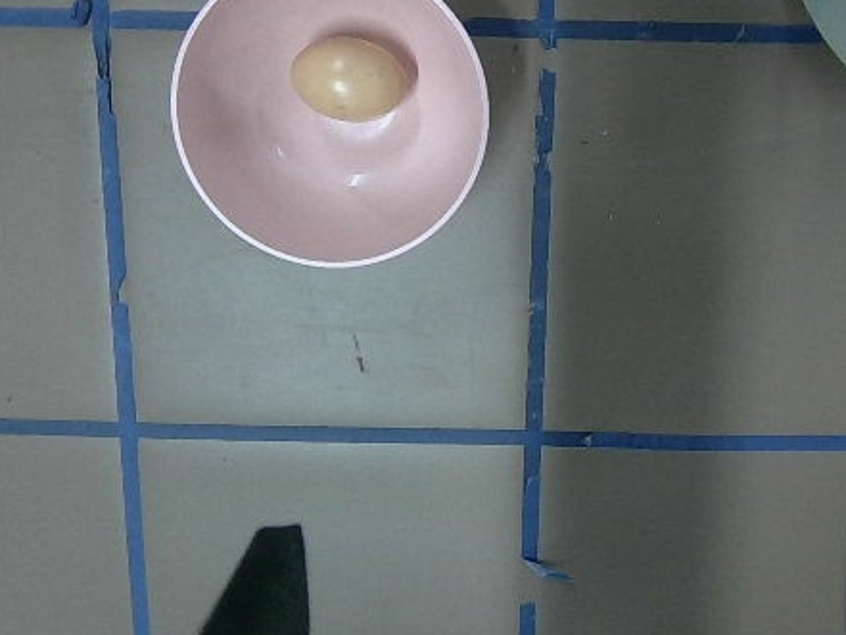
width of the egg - 42 mm
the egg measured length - 61 mm
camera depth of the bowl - 467 mm
